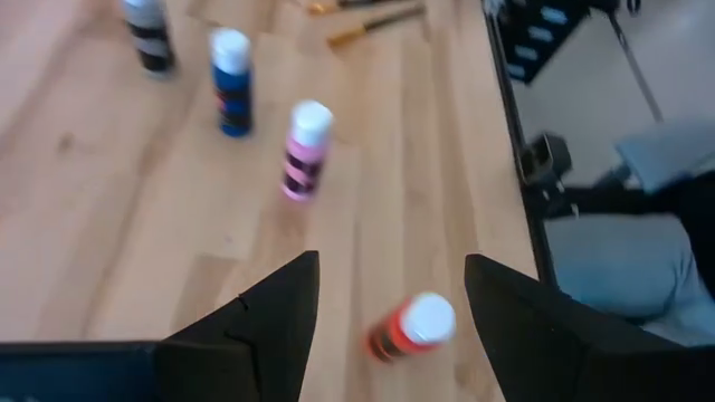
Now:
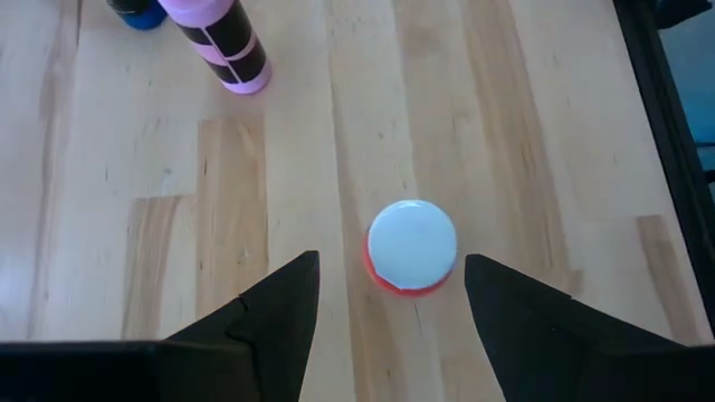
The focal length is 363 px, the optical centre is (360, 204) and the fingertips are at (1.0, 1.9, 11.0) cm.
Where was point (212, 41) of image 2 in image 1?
[302, 169]
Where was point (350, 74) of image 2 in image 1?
[369, 208]
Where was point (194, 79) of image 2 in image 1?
[262, 181]
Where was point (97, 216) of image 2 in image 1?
[165, 260]
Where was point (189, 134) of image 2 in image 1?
[251, 217]
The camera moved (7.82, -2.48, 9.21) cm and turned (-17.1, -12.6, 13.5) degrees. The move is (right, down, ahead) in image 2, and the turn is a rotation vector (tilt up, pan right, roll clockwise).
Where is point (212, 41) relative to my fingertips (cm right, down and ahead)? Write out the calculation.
Match in image 1: (302, 169)
Lens distortion: small
With the camera's turn undone = (302, 169) rotated by (17.1, 12.6, -13.5) degrees = (361, 61)
Disparity in x = 361 - 212 = 149 px
Pixels from centre = 361 - 360 = 1 px
Depth = (focal length * move right - pixels from centre * move ahead) / disparity = (363 * 7.82 - 1 * 9.21) / 149 = (2838.66 - 9.21) / 149 = 2829.45 / 149 = 19.0 cm
Right of the camera = (x - centre x) * depth / focal length = (212 - 360) * 19.0 / 363 = -7.7 cm
Down from the camera = (y - centre y) * depth / focal length = (41 - 204) * 19.0 / 363 = -8.5 cm
From the fingertips = (right, down, depth) - fingertips = (-7.7, -8.5, 19.0) - (1.0, 1.9, 11.0) = (-8.7, -10.4, 8.0) cm
Would the fingertips close on that exact spot? no
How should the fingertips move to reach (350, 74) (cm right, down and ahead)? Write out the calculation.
Match in image 1: (369, 208)
Lens distortion: small
With the camera's turn undone = (369, 208) rotated by (17.1, 12.6, -13.5) degrees = (440, 83)
Disparity in x = 440 - 350 = 90 px
Pixels from centre = 440 - 360 = 80 px
Depth = (focal length * move right - pixels from centre * move ahead) / disparity = (363 * 7.82 - 80 * 9.21) / 90 = (2838.66 - 736.8) / 90 = 2101.86 / 90 = 23.4 cm
Right of the camera = (x - centre x) * depth / focal length = (350 - 360) * 23.4 / 363 = -0.6 cm
Down from the camera = (y - centre y) * depth / focal length = (74 - 204) * 23.4 / 363 = -8.4 cm
From the fingertips = (right, down, depth) - fingertips = (-0.6, -8.4, 23.4) - (1.0, 1.9, 11.0) = (-1.6, -10.3, 12.4) cm
Would the fingertips close on that exact spot? no
